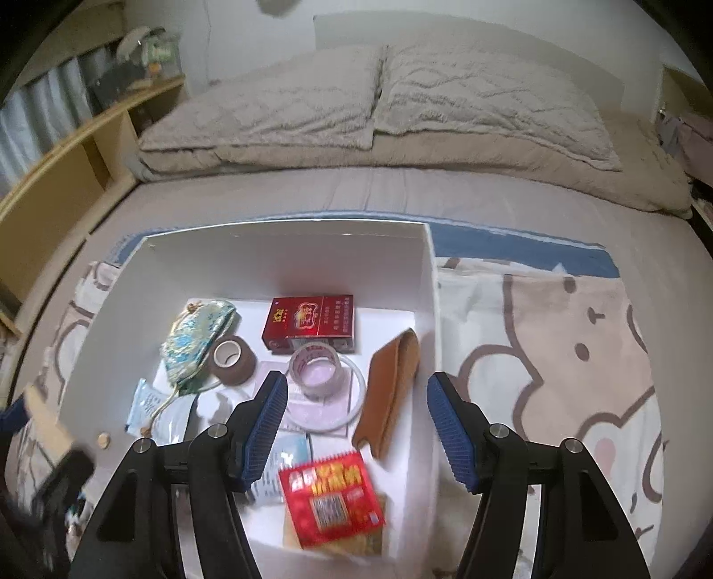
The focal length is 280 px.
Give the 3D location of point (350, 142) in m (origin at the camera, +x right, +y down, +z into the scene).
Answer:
(-0.018, -0.348, 0.510)

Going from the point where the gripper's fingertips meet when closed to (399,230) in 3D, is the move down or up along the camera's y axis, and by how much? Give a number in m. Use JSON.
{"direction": "up", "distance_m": 0.096}

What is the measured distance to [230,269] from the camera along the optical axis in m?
0.269

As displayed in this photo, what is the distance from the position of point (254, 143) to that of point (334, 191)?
0.872ft

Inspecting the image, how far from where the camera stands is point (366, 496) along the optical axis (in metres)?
0.160

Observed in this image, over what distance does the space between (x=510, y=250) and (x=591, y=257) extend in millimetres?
163

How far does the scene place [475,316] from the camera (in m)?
0.271

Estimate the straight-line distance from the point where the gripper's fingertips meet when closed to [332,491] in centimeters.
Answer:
10.0

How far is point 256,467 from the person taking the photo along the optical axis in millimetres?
69

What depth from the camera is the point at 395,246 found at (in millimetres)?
220

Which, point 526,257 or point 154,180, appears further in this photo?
point 154,180

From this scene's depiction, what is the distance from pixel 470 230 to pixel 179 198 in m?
0.641

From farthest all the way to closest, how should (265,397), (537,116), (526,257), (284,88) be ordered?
(284,88) → (537,116) → (526,257) → (265,397)

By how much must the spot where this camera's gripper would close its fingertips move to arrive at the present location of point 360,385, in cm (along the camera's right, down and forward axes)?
(0.0, 3.4, 11.0)

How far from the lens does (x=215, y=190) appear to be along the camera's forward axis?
1.761 ft

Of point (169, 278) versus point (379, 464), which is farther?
point (169, 278)

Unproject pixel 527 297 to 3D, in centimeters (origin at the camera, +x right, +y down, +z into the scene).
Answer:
(18.9, -1.0, 26.7)

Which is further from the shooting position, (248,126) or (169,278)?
(248,126)

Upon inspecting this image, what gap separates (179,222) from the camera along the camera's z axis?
463mm

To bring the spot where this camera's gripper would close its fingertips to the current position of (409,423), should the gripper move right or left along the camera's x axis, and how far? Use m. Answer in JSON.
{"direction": "right", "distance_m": 0.042}

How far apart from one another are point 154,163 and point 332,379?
808 millimetres

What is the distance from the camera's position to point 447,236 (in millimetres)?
365

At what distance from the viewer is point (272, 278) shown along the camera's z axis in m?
0.273

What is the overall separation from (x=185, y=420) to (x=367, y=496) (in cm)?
17.5

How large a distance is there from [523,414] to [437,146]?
0.529m

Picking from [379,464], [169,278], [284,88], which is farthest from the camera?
[284,88]

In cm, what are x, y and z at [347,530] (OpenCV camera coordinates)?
(-0.8, 15.4, 14.3)
